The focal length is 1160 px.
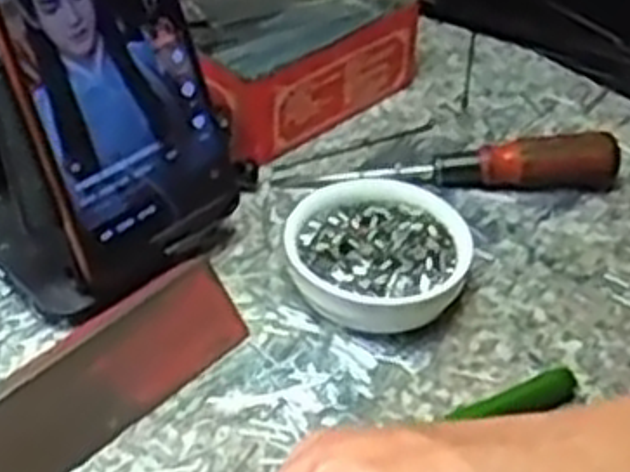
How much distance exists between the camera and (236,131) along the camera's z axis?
53.1 cm

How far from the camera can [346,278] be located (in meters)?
0.47

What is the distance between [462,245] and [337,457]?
0.784ft

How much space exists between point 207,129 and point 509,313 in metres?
0.14

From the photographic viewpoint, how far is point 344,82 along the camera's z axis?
562 mm

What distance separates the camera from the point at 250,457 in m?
0.42

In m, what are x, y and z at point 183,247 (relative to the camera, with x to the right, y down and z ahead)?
(-0.054, 0.004, 0.467)

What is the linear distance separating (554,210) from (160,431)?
8.24 inches

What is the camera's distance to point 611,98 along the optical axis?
59.5cm

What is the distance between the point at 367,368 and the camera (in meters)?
0.45

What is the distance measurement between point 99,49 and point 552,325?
0.21 m

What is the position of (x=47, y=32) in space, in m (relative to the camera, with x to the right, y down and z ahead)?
(-0.099, -0.075, 0.418)

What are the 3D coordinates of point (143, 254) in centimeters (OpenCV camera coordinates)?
(-6.8, 0.7, 45.5)

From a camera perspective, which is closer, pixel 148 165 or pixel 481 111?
pixel 148 165

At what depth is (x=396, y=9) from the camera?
593 mm

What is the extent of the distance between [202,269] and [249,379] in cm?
4.7

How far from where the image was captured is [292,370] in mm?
445

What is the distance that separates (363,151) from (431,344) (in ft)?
0.41

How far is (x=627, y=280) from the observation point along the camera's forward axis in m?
0.50
